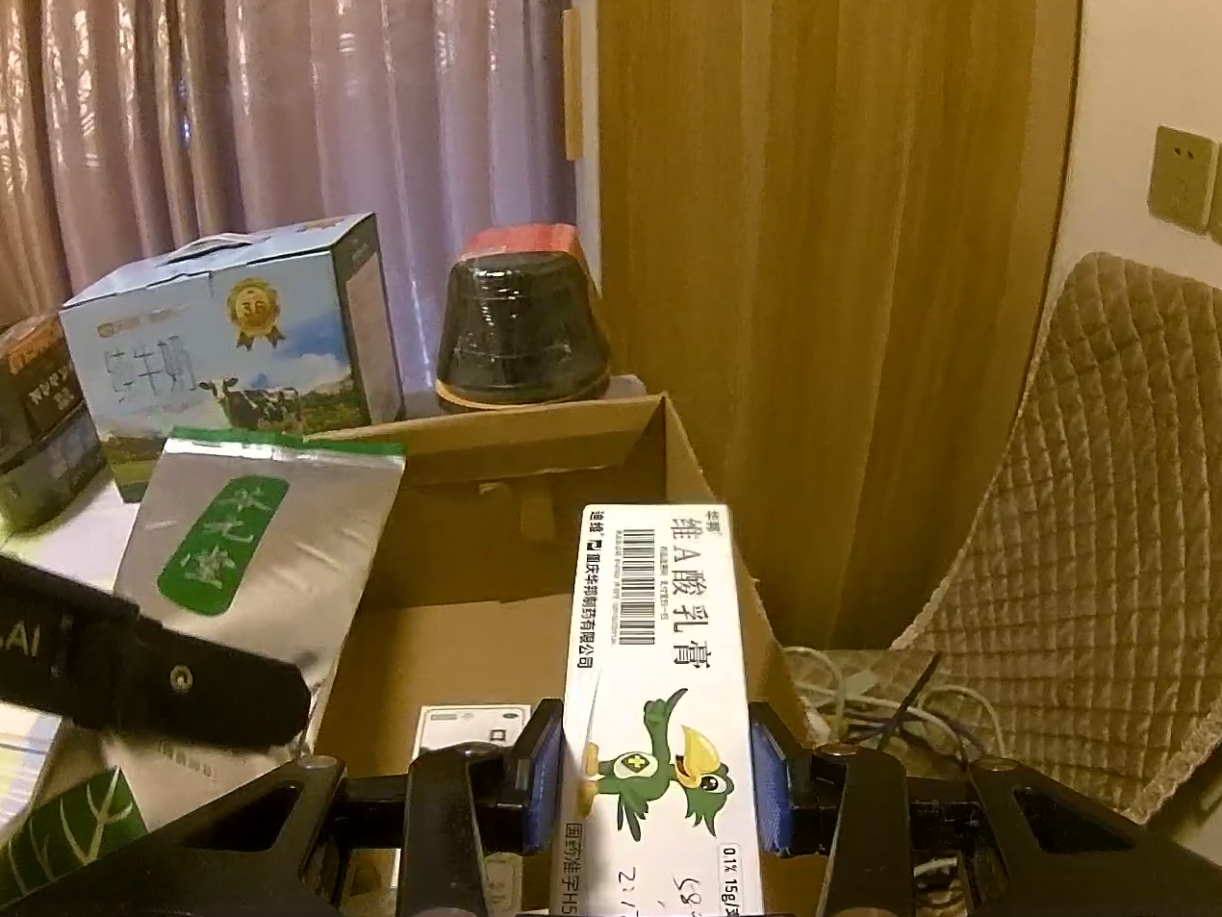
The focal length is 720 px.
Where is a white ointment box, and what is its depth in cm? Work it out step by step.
Position in the image: (657, 642)
Opposite edges: (563, 711), (750, 711)
Apparent size = 750 - 563 = 187 px
Real size ≈ 3.6 cm
Distance = focal length · real size / apparent size = 720 · 3.6 / 187 = 13.9 cm
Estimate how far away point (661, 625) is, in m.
0.150
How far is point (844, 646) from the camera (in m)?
1.003
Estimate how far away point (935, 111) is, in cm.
57.9
